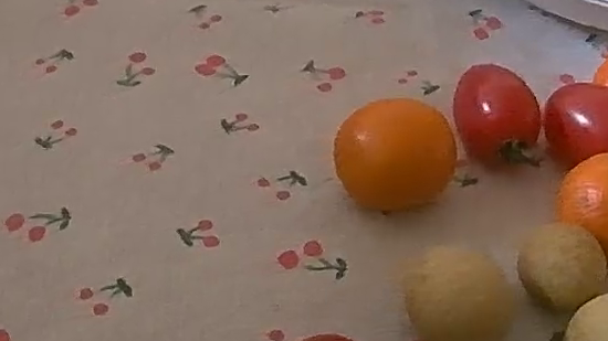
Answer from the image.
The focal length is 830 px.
If the camera wanted to lean toward the red tomato at pixel 498,115, which way would it lean, right or left?
Right.
Does moving the red tomato at pixel 498,115 rightward, as the camera sees it, eat into the gap between it and the orange at pixel 392,145?
No.
